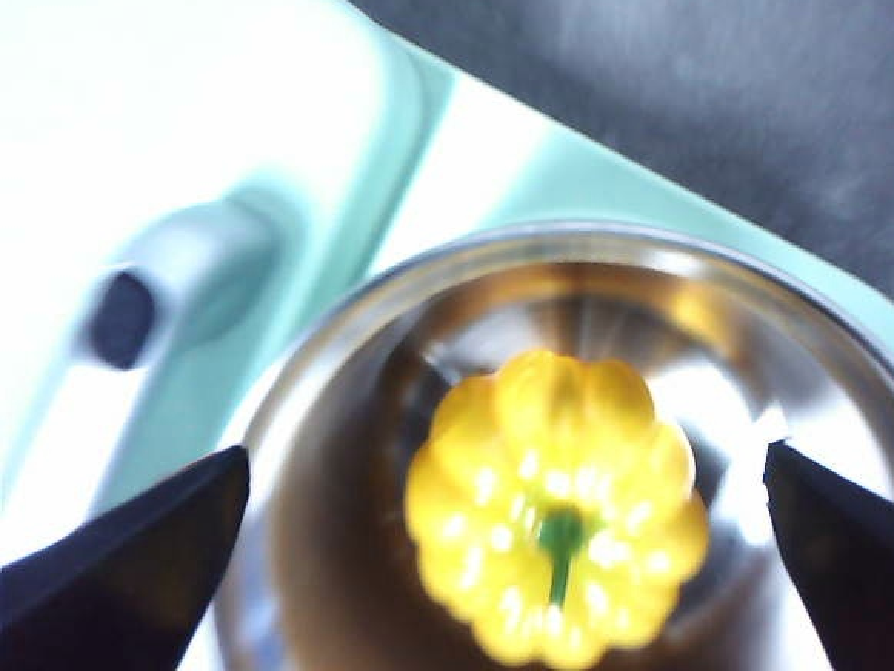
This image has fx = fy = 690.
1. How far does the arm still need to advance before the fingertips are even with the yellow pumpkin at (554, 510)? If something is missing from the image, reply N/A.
approximately 3.2 centimetres
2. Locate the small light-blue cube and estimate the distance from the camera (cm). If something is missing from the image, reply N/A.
N/A
